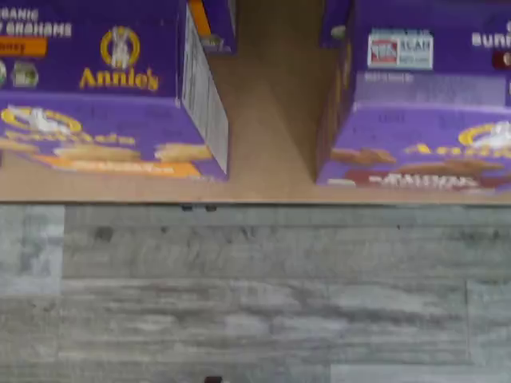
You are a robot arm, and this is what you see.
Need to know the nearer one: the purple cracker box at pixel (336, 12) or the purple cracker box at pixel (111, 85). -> the purple cracker box at pixel (111, 85)
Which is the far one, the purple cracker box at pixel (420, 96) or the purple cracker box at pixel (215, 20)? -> the purple cracker box at pixel (215, 20)
